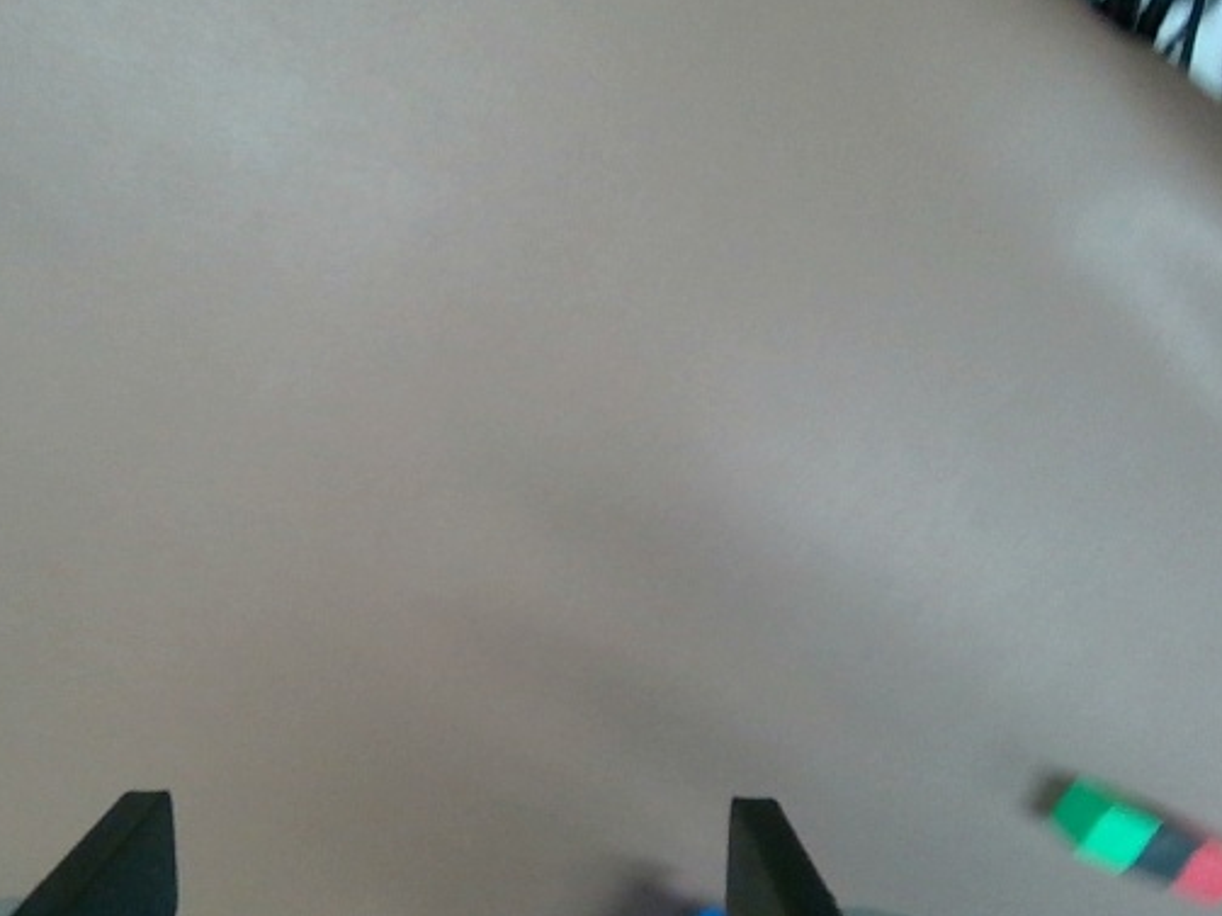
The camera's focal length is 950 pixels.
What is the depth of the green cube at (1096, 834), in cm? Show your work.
Physical span ≈ 4.3 cm
Edges: (1084, 856), (1119, 795)
Span in pixels = √((1119 - 1084)² + (856 - 795)²) = 70 px
Depth = focal length × physical span / span in pixels = 950 × 4.3 / 70 = 58.4 cm
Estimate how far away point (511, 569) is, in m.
0.53
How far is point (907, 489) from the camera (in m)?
0.54
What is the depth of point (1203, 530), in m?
0.55
